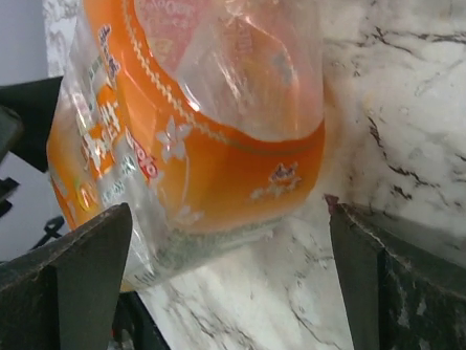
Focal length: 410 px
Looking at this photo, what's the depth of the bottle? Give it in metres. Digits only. 0.116
